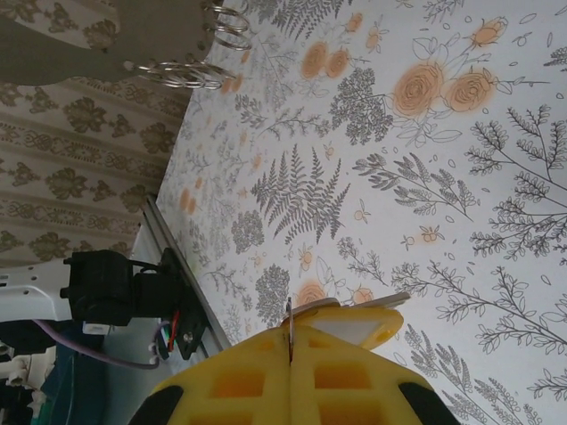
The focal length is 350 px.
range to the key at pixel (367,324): 12.8 centimeters
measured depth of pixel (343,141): 31.0 centimeters
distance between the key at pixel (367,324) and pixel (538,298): 11.0 centimeters
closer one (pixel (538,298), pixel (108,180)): pixel (538,298)
